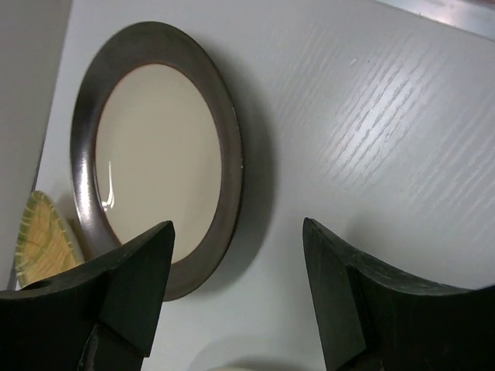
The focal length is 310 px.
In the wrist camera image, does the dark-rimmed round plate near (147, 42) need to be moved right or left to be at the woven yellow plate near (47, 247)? left
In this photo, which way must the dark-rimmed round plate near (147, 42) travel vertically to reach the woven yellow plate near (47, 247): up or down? down
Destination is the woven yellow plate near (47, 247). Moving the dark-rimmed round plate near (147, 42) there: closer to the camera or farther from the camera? farther
